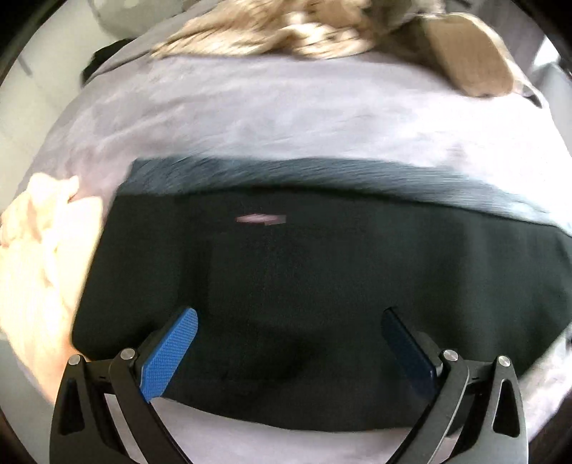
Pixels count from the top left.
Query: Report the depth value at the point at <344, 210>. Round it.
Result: 16 cm
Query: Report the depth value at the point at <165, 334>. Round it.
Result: 8 cm
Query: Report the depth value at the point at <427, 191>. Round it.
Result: 16 cm
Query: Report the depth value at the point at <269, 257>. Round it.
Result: 15 cm
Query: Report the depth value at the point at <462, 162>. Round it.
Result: 19 cm
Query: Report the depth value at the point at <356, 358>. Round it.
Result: 13 cm
